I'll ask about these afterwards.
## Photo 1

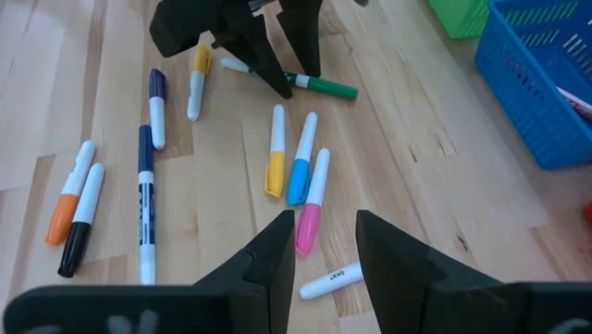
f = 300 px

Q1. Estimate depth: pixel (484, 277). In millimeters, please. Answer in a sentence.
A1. The camera's distance to pixel (484, 277) comes out to 61 mm.

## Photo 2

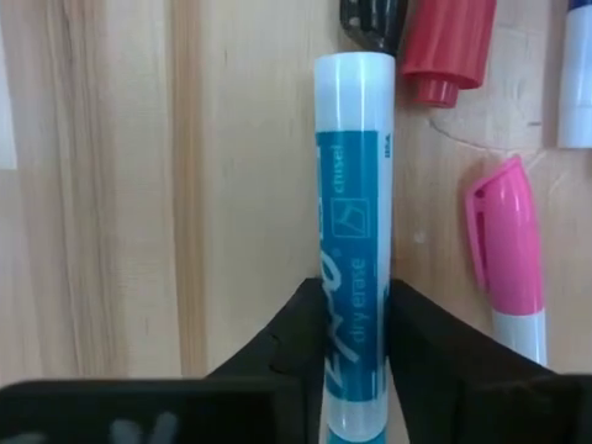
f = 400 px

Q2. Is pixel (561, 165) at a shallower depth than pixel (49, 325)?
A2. yes

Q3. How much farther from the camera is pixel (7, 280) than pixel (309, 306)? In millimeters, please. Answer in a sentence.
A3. Along the optical axis, pixel (7, 280) lies beyond pixel (309, 306) by 28 mm.

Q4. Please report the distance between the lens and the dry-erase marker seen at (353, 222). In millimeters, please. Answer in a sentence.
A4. The z-distance from the camera to the dry-erase marker seen at (353, 222) is 84 mm.

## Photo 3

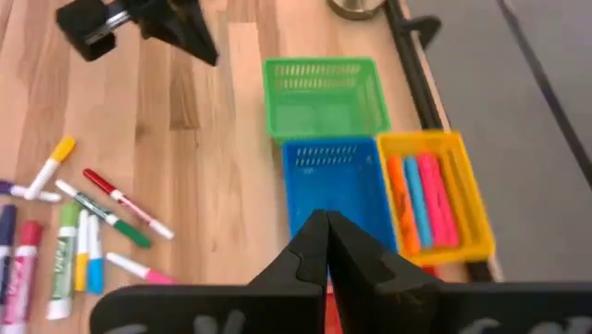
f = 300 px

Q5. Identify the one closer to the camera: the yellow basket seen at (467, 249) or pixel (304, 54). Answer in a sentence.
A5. Between pixel (304, 54) and the yellow basket seen at (467, 249), the nearer to the camera turns out to be the yellow basket seen at (467, 249).

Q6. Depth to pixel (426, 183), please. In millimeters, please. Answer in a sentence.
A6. From the viewpoint of this photo, pixel (426, 183) is 388 mm away.

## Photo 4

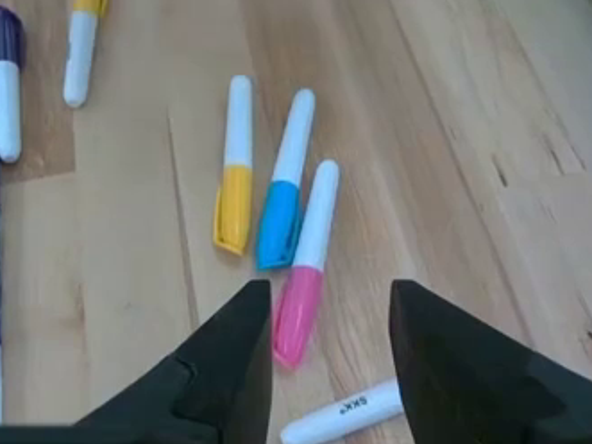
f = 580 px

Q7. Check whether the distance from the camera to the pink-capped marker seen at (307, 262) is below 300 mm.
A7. yes

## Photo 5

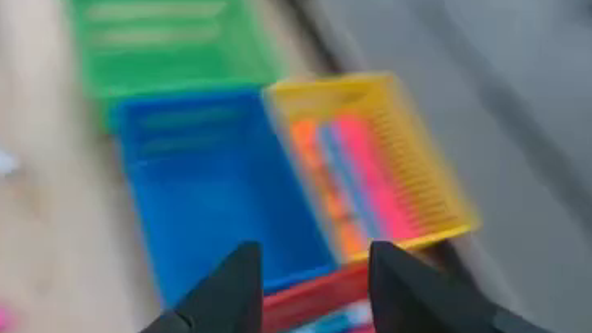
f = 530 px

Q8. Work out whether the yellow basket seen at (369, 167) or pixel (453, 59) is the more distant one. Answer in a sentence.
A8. When the yellow basket seen at (369, 167) and pixel (453, 59) are compared by camera distance, the farther is pixel (453, 59).

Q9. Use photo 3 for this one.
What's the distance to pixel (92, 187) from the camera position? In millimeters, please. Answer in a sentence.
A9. The z-distance from the camera to pixel (92, 187) is 359 mm.

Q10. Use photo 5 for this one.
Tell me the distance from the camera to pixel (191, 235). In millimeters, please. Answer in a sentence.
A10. Measured from the camera, pixel (191, 235) is 370 mm away.

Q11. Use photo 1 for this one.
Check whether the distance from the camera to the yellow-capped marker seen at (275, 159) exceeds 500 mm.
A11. no

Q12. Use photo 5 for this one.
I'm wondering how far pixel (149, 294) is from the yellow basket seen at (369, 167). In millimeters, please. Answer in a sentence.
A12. The yellow basket seen at (369, 167) and pixel (149, 294) are 202 mm apart.

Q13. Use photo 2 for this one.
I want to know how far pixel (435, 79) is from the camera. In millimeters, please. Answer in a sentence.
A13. The z-distance from the camera to pixel (435, 79) is 83 mm.

